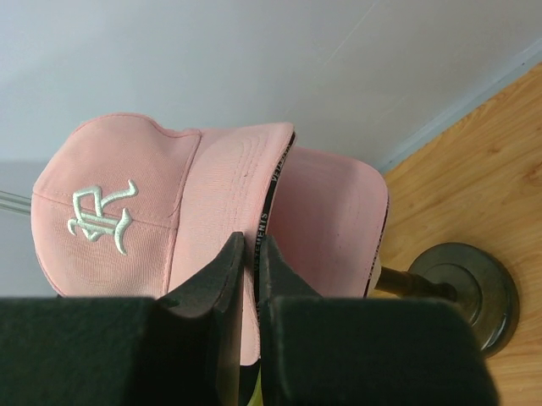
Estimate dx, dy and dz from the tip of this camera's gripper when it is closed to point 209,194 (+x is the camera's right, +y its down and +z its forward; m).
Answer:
(-0.024, -0.022, 0.020)

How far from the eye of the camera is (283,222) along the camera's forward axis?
174mm

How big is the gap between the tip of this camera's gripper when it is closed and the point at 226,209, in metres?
0.023

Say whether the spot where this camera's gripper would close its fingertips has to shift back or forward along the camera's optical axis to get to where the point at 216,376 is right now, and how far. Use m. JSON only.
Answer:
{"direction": "back", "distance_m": 0.087}

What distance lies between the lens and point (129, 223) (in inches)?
7.16

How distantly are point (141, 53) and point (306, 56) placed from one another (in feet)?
0.808

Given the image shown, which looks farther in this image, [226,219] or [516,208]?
[516,208]

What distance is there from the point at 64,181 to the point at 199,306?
16.0 cm

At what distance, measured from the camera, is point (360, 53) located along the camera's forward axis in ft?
1.581

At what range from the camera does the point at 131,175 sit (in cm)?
19.4

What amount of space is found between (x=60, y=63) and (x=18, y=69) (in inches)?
2.88

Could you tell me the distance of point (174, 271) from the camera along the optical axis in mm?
180

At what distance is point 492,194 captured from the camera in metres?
0.453

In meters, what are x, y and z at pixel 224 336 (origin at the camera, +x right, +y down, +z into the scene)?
(-0.009, 0.027, 0.065)

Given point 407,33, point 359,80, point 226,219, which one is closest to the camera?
point 226,219

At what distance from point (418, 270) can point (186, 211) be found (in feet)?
1.395

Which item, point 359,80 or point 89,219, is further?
point 359,80

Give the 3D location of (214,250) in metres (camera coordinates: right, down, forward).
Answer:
(-0.026, 0.025, 0.162)

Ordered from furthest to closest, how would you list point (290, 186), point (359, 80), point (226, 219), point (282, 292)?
point (359, 80)
point (290, 186)
point (226, 219)
point (282, 292)

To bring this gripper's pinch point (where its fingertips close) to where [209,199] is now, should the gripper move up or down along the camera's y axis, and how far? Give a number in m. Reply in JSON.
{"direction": "up", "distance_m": 0.020}

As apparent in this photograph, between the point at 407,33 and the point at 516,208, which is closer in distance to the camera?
the point at 516,208

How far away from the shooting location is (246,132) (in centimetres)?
18.1

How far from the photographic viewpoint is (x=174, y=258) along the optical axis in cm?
18.1

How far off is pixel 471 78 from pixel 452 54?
6.2cm

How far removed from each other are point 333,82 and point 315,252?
1.374 feet

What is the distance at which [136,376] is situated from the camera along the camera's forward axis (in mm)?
31

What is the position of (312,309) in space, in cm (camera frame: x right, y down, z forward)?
(0.5, 1.1, 3.4)
